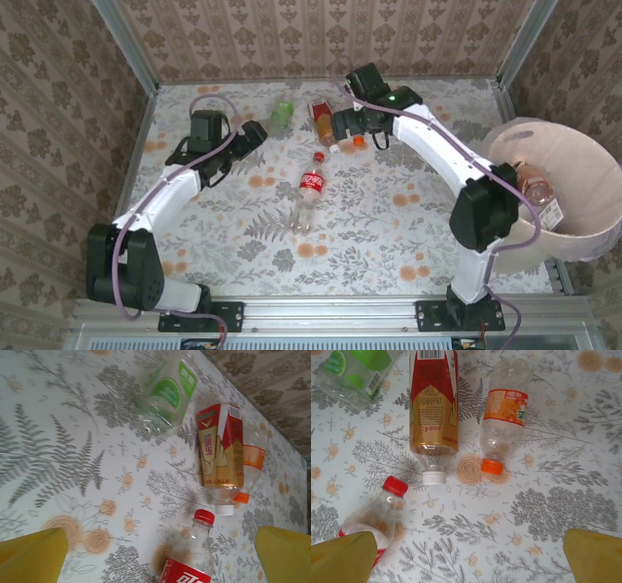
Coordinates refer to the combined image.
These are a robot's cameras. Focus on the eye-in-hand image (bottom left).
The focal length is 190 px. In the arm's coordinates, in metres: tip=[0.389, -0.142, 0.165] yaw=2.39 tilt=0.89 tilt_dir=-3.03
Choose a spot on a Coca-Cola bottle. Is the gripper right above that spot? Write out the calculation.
Coca-Cola bottle: pixel (194, 553)
Going straight down, the gripper lands at: (76, 517)
Gap right in the image ≈ 0.137 m
Gap up in the image ≈ -0.053 m
Image right, in the arm's axes = (cos(yaw), sin(yaw)) = (cos(2.39), sin(2.39)) = (-0.731, 0.683)
Image up, in the arm's axes = (-sin(yaw), cos(yaw)) = (-0.683, -0.731)
Move = gap right × image right + gap up × image up = 0.137 × (-0.731, 0.683) + (-0.053) × (-0.683, -0.731) = (-0.064, 0.132) m
Goal = tip + move = (0.389, -0.142) + (-0.064, 0.132) = (0.325, -0.010) m
Distance to move = √((-0.064)² + 0.132²) = 0.147 m
Lined up (within 0.02 m)? 0.147 ≥ 0.02, so no
